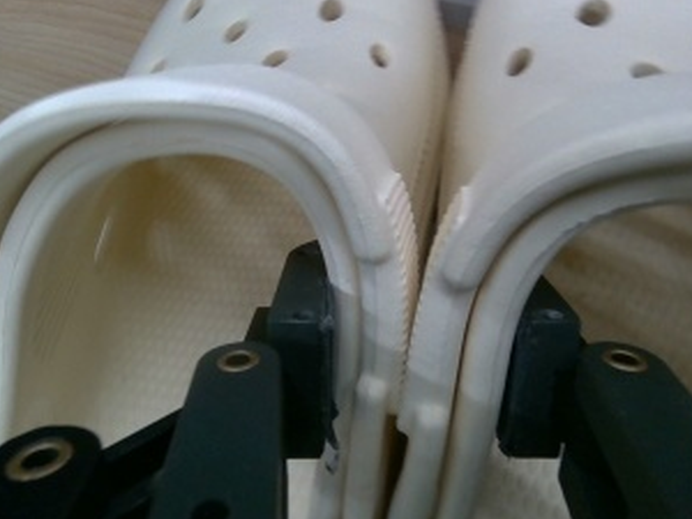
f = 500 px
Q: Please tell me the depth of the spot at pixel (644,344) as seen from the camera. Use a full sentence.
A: In camera coordinates, the spot at pixel (644,344) has a depth of 13.1 cm.
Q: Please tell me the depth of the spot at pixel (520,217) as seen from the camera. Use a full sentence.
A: In camera coordinates, the spot at pixel (520,217) has a depth of 6.9 cm.
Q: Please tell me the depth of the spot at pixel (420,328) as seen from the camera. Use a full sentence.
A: In camera coordinates, the spot at pixel (420,328) has a depth of 7.8 cm.
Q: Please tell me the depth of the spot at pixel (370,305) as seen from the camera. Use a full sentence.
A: In camera coordinates, the spot at pixel (370,305) has a depth of 8.0 cm.
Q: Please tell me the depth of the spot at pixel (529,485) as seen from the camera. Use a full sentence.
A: In camera coordinates, the spot at pixel (529,485) has a depth of 12.7 cm.
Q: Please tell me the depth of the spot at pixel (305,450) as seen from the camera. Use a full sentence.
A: In camera coordinates, the spot at pixel (305,450) has a depth of 8.1 cm.
